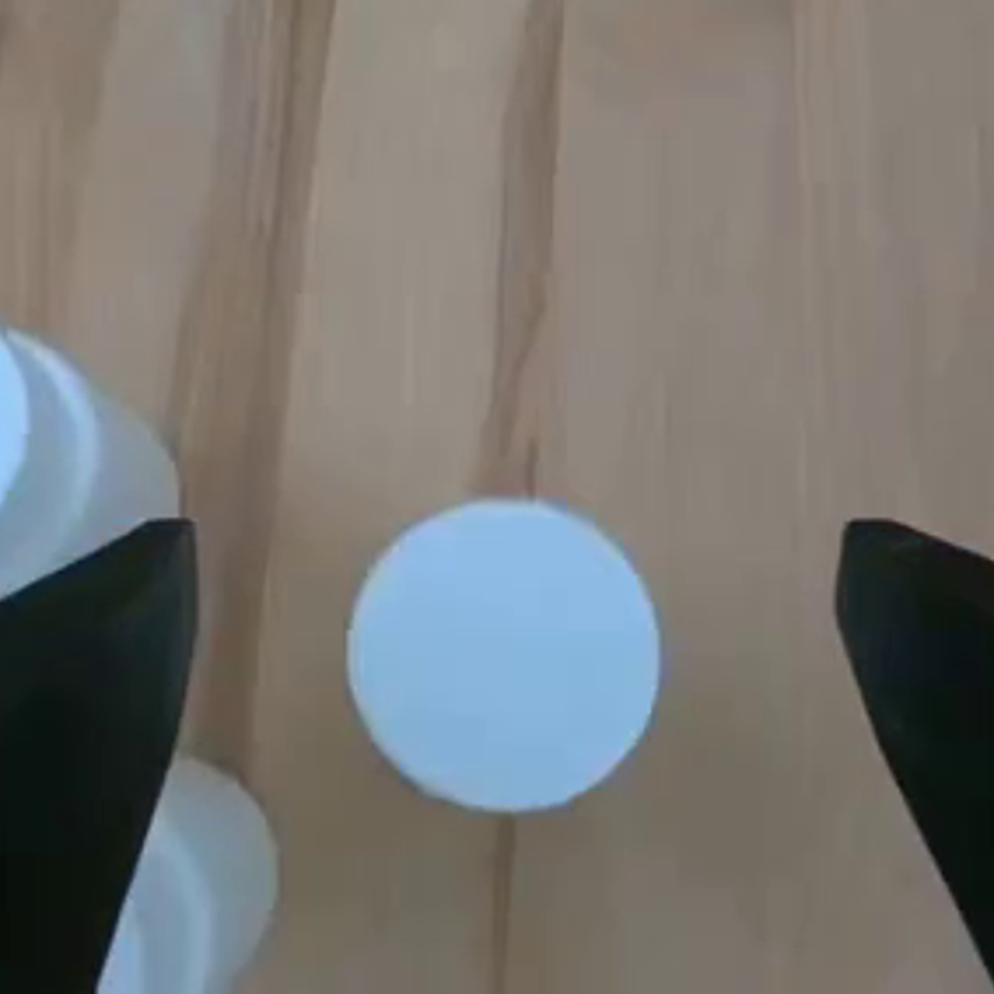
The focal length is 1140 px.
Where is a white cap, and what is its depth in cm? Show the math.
Location: (505, 659)
Opposite edges: (504, 502), (504, 810)
Size in the image = 810 - 502 = 308 px
Physical size ≈ 3.3 cm
Distance = focal length * physical size / size in the image = 1140 * 3.3 / 308 = 12.2 cm
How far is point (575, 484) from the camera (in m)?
0.203
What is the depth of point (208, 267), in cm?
21.8
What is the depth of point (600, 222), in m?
0.215
